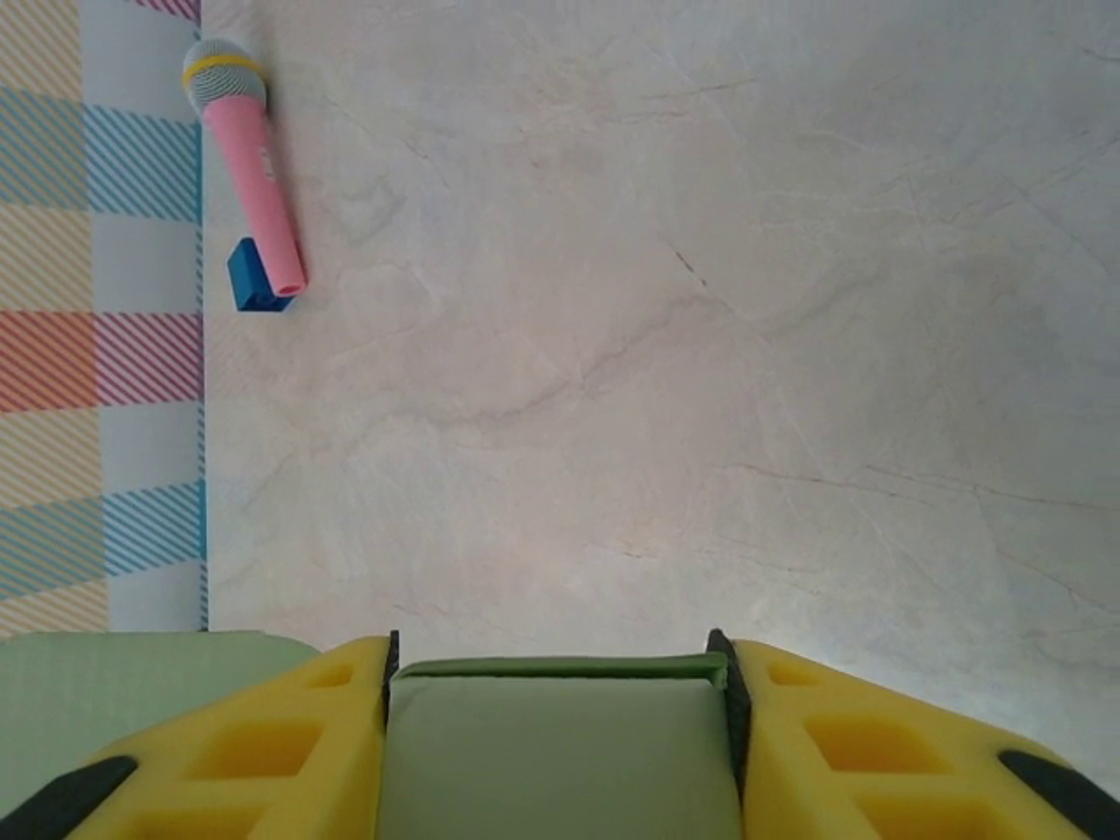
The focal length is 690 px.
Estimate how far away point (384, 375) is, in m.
0.401
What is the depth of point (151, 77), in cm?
59.7
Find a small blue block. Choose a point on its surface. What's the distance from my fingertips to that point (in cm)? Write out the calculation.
Where the fingertips would meet: at (562, 681), depth ≈ 9.3 cm
Small blue block: at (254, 296), depth ≈ 46.2 cm
Forward = object depth − fingertip depth = 46.2 − 9.3 = 36.9 cm
Right of the fingertips ≈ -20.2 cm
Down from the fingertips ≈ -12.0 cm
Total distance = √(forward² + right² + down²) = √(36.9² + (-20.2)² + (-12.0)²) = 43.7 cm
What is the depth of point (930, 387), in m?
0.192
